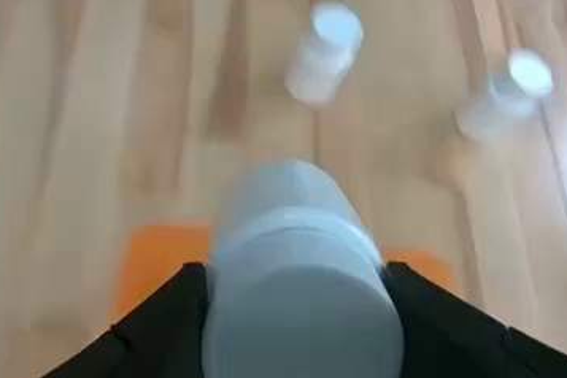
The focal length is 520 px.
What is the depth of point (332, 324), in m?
0.09
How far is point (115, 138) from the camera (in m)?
0.36
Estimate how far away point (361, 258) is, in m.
0.09
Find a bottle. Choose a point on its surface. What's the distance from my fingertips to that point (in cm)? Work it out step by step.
Where the fingertips would meet: at (304, 293), depth: about 10.9 cm
Bottle: at (518, 86), depth: about 36.8 cm
Ahead = object depth - fingertip depth = 36.8 - 10.9 = 25.9 cm
Right of the fingertips: about 17.9 cm
Down from the fingertips: about -10.3 cm
Total distance = sqrt(ahead^2 + right^2 + down^2) = sqrt(25.9^2 + 17.9^2 + (-10.3)^2) = 33.1 cm
